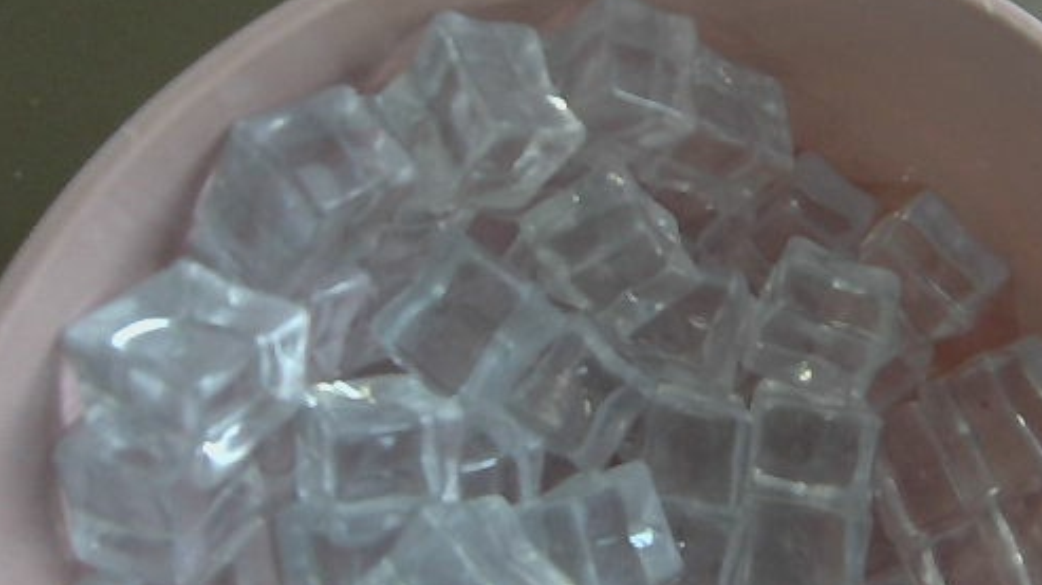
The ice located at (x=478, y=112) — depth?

approximately 0.152 meters

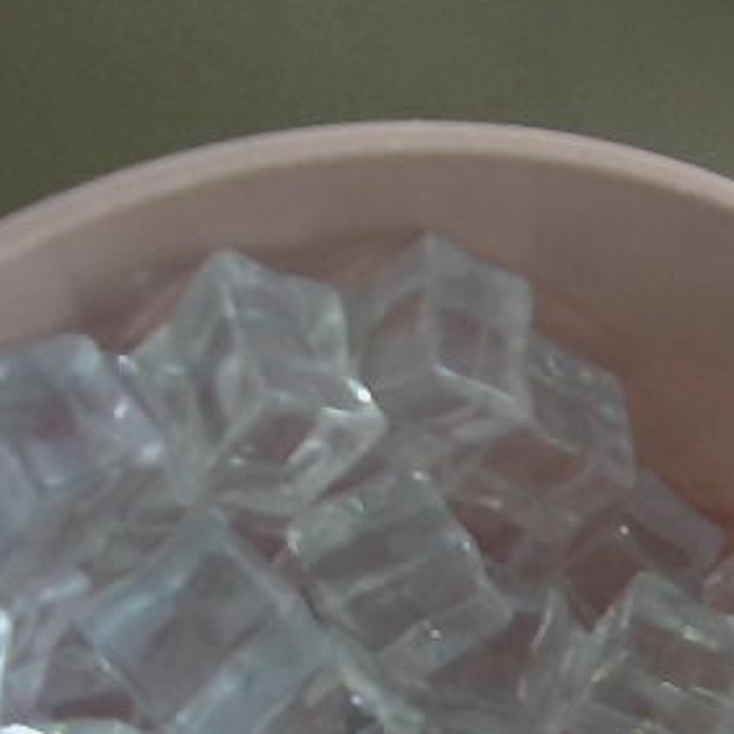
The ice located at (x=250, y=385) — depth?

approximately 0.146 meters

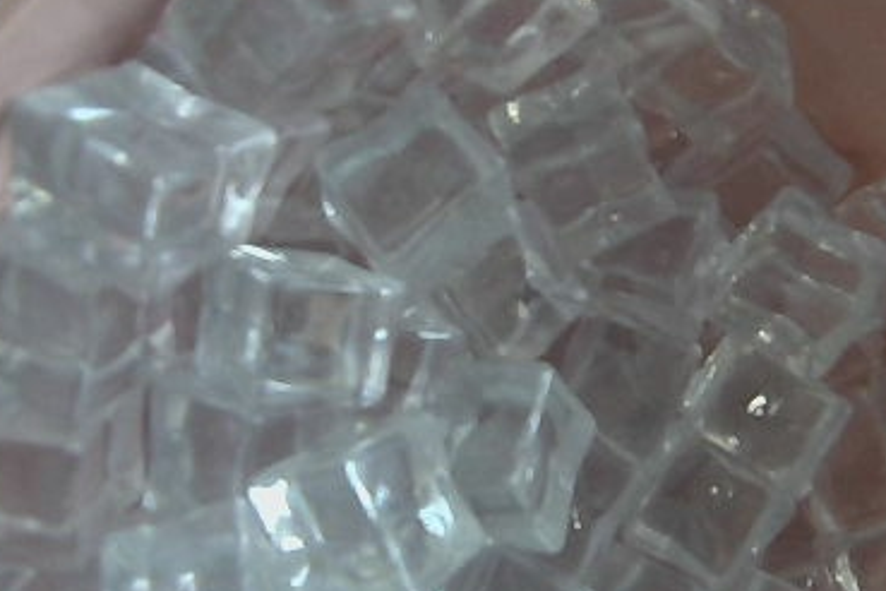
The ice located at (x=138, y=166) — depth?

approximately 0.137 meters

